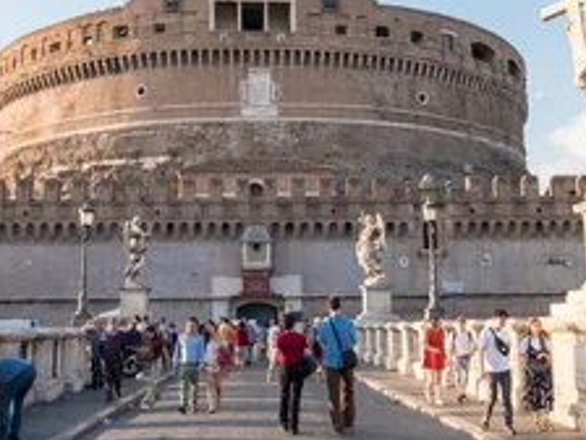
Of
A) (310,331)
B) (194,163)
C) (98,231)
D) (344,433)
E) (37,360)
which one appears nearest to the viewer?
(344,433)

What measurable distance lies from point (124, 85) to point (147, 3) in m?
5.30

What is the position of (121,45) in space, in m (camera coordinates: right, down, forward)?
(-10.21, -10.39, 53.13)

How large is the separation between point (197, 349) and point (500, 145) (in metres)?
49.9

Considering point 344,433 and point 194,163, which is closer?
point 344,433

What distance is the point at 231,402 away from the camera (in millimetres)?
15515

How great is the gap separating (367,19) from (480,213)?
1803 cm

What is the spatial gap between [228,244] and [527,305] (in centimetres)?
1383

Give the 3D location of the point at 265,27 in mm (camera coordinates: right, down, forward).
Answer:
(-1689, -11814, 54744)

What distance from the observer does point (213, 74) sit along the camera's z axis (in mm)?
52329

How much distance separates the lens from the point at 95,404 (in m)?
14.0

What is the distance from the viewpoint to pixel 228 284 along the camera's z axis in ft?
136

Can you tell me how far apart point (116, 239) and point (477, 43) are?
100 feet

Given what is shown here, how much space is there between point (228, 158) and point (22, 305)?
15.1m

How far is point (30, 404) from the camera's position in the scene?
13.2m

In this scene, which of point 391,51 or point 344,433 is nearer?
point 344,433

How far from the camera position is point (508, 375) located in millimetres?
9885

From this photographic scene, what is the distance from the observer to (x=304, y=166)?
50.0 meters

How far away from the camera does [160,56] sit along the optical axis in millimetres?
52595

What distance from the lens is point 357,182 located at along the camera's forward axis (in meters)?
46.3

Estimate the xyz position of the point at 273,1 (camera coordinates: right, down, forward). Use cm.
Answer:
(-122, -1352, 5508)

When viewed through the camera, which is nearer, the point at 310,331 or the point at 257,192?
the point at 310,331

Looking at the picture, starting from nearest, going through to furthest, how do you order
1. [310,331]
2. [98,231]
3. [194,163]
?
[310,331], [98,231], [194,163]
